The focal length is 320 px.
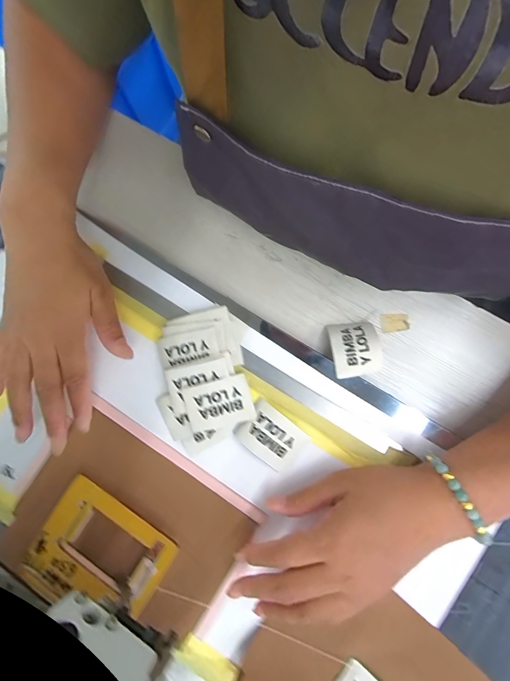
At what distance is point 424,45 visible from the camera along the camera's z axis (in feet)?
0.44

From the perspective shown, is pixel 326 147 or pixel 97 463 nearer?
pixel 326 147

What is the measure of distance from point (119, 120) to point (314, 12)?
0.27m

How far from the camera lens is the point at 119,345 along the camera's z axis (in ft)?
0.88

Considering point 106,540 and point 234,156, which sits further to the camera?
point 106,540

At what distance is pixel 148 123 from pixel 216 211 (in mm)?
298

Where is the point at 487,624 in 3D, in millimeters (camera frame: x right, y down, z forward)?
(188, 229, 260)

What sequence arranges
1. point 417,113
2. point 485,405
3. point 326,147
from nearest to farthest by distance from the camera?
point 417,113 < point 326,147 < point 485,405

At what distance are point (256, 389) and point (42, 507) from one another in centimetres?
22.1

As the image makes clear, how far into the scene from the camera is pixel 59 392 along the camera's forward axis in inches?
10.22

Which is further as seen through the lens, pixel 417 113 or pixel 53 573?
pixel 53 573

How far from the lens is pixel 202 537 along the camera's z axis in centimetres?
27.2

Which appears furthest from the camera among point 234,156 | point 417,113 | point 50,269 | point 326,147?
point 50,269

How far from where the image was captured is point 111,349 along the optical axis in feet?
0.88

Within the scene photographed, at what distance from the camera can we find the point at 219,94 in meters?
0.19

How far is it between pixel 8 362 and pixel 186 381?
0.477 feet

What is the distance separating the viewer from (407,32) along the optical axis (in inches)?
5.32

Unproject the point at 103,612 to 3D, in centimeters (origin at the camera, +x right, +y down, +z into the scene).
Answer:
(-9.4, 16.8, 19.9)

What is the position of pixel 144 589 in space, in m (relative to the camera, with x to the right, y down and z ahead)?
(-0.089, 0.200, 0.258)

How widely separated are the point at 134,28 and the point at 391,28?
0.24 meters

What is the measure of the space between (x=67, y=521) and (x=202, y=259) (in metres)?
0.26

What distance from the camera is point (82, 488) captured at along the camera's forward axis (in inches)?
10.72

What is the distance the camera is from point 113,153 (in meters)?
0.34
